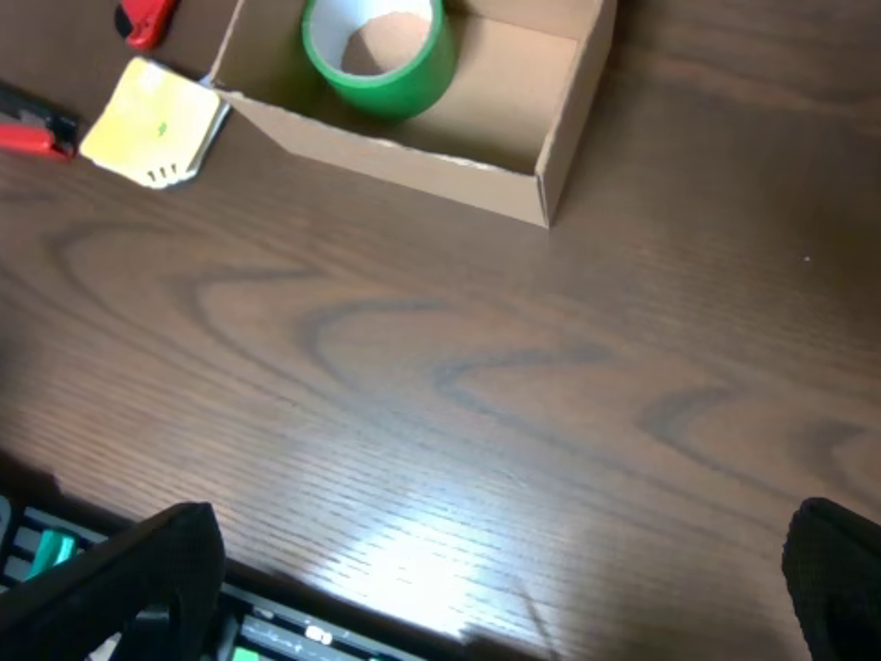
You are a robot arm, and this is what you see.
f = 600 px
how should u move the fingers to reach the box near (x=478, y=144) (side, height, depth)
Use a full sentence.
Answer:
Along the gripper's own axes, the box near (x=478, y=144) is offset from the fingertips by 17 millimetres left, 17 millimetres up and 343 millimetres forward.
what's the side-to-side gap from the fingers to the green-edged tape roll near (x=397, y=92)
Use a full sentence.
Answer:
The left-right offset of the green-edged tape roll near (x=397, y=92) with respect to the end effector is 65 millimetres left.
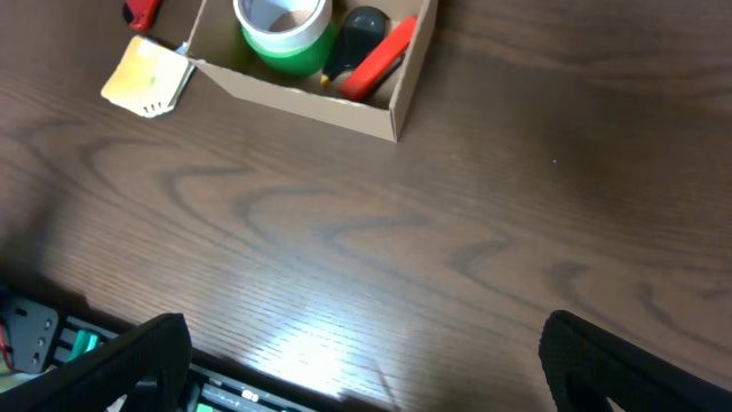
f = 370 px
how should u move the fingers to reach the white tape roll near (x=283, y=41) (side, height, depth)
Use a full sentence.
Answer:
Along the gripper's own axes, the white tape roll near (x=283, y=41) is offset from the fingertips by 70 millimetres left, 66 millimetres up and 274 millimetres forward.
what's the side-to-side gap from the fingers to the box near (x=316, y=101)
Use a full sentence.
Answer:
The left-right offset of the box near (x=316, y=101) with respect to the end effector is 41 millimetres left.
